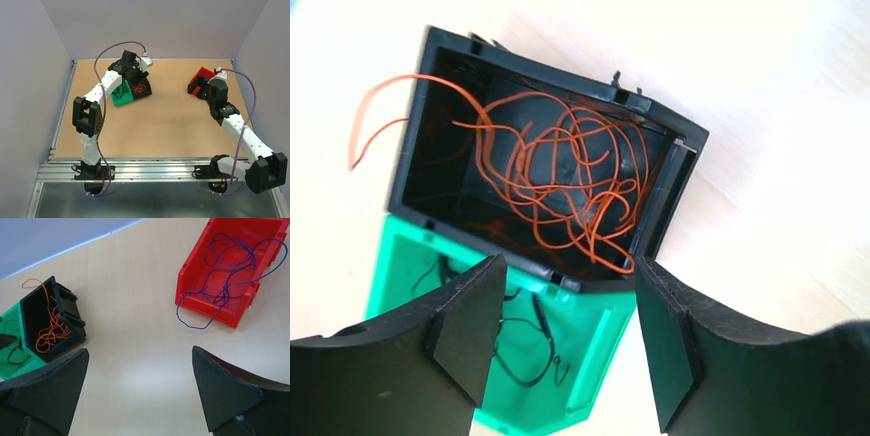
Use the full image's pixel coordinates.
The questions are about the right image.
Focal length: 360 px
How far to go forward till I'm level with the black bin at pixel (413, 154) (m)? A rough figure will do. Still 0.10 m.
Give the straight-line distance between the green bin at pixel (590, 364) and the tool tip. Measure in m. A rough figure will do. The green bin at pixel (590, 364) is 0.15 m away.
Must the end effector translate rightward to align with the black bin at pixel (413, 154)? no
